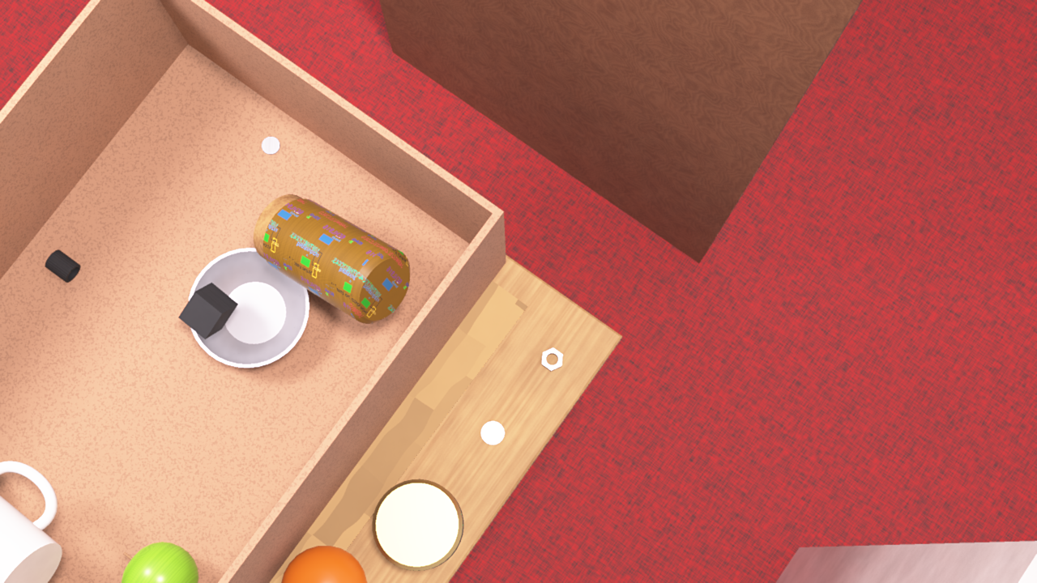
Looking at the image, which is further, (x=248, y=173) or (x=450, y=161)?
(x=450, y=161)

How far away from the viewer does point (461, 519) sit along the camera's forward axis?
139.2 centimetres

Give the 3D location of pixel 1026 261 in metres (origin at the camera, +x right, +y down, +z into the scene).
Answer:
(0.750, -0.045, 2.193)

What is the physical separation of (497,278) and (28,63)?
111.4 cm

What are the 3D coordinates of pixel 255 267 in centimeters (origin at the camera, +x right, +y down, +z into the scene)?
(-25.7, -2.3, 145.1)

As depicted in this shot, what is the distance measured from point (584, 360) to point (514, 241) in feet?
2.51

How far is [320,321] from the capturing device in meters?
1.46

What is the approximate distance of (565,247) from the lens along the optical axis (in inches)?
86.52

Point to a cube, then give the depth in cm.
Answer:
(207, 310), 138.7 cm

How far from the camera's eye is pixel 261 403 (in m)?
1.44

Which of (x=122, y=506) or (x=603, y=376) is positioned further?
(x=603, y=376)

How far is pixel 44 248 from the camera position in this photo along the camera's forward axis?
146.9cm

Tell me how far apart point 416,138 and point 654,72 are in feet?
2.30

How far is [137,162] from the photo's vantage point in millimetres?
1484

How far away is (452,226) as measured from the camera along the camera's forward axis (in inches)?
56.79

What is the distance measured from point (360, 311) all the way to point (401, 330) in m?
0.14

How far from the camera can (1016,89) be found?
2.24 m

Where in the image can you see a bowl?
[257, 312]
